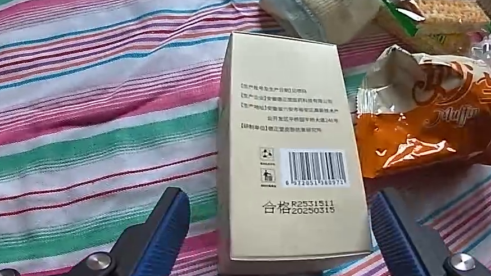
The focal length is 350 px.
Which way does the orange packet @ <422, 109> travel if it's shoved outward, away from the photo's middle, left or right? right
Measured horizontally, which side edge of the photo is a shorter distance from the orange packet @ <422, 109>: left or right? right
